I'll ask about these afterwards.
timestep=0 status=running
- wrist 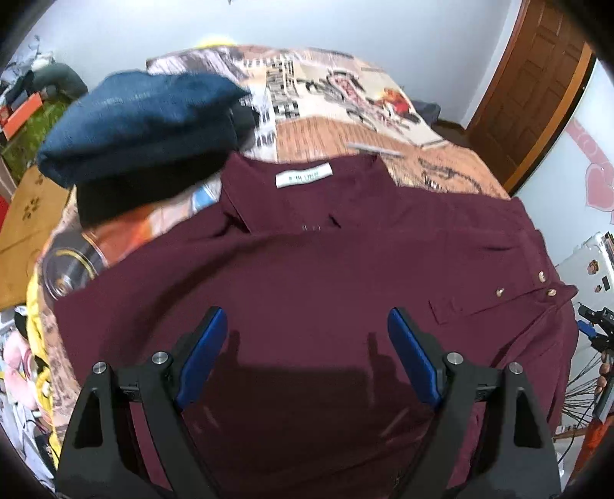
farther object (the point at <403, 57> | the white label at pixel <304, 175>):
the point at <403, 57>
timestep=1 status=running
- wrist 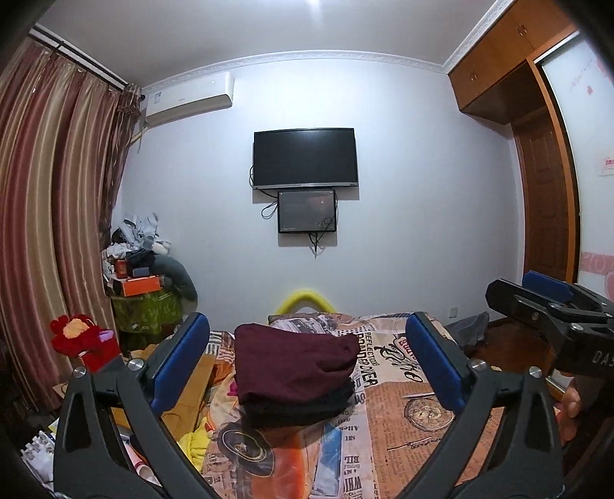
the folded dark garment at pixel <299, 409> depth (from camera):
42.2cm
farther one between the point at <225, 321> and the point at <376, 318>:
the point at <225, 321>
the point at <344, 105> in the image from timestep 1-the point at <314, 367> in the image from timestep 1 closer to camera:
the point at <314, 367> in the image from timestep 1
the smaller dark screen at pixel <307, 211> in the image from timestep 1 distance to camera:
157.5cm
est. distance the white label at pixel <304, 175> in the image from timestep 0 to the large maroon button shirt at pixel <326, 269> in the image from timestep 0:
12.1cm
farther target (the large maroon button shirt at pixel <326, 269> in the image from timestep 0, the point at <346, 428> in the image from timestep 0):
the large maroon button shirt at pixel <326, 269> in the image from timestep 0
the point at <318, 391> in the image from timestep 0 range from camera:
12.8cm
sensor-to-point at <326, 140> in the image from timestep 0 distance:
30.6cm
